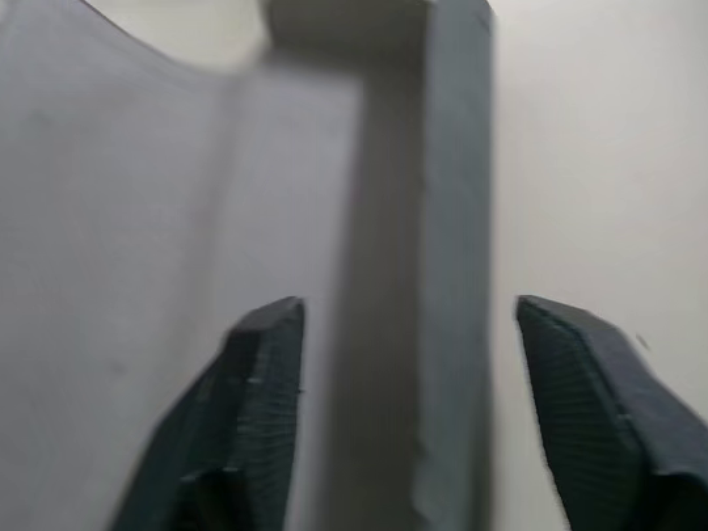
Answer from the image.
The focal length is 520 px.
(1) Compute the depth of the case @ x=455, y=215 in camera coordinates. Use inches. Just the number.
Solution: 4.0
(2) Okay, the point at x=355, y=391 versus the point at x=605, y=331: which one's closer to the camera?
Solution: point at x=605, y=331
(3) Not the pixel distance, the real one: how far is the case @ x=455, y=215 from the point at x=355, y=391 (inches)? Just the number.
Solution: 1.6
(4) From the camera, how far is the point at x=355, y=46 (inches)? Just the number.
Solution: 5.9
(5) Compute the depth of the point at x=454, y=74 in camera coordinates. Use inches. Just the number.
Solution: 4.6
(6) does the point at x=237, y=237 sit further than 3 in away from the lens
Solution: yes
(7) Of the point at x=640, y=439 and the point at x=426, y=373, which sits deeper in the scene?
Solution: point at x=426, y=373
